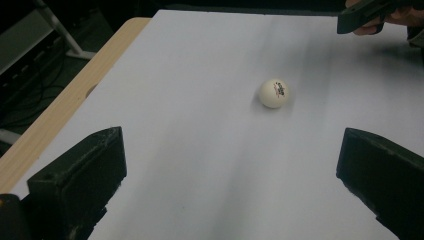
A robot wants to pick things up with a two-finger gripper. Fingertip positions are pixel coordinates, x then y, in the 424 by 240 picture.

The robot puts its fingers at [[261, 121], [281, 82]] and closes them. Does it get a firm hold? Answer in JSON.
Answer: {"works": true}

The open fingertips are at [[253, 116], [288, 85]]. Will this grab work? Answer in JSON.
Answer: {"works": true}

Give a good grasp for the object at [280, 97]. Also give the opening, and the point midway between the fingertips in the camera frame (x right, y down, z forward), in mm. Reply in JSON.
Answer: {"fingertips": [[250, 92], [296, 111]], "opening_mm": 69, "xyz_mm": [84, -25, 300]}

